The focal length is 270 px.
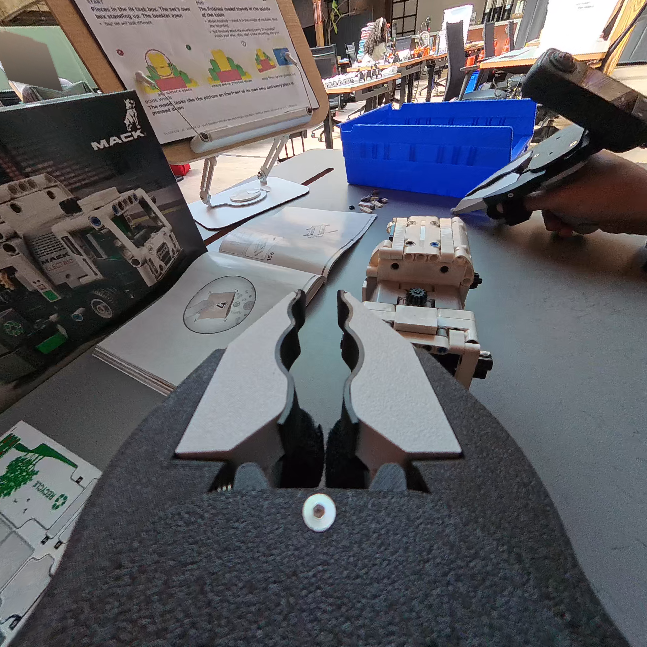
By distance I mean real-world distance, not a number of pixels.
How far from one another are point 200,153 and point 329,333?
0.323 m

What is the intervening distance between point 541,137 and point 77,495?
12.821 ft

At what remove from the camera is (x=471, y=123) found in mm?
536

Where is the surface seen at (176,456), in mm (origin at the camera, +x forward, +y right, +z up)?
(63, -34, -31)

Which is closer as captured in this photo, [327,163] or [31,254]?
[31,254]

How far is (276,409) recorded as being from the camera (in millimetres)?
73

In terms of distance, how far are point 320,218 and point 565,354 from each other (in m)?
0.368

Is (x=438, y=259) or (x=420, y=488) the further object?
(x=438, y=259)

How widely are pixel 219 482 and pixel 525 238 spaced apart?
1.422ft

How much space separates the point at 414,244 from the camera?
0.601 feet

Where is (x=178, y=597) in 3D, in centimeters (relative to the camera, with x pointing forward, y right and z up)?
(4.0, -2.1, -4.1)

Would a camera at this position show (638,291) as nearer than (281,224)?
Yes

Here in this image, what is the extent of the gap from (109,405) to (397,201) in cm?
49.0

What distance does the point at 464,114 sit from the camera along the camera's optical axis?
0.534m

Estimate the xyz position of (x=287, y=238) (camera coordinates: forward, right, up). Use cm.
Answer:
(38.6, -5.1, 12.1)

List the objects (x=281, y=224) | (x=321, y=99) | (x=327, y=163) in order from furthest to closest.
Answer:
(x=327, y=163) → (x=321, y=99) → (x=281, y=224)

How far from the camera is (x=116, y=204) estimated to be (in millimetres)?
276

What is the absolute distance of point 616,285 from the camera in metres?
0.276

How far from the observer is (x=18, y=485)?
195 mm

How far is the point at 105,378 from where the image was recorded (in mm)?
257

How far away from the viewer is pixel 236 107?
1.303 feet

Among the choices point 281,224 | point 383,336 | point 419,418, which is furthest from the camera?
point 281,224

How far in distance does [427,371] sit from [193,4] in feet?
1.847
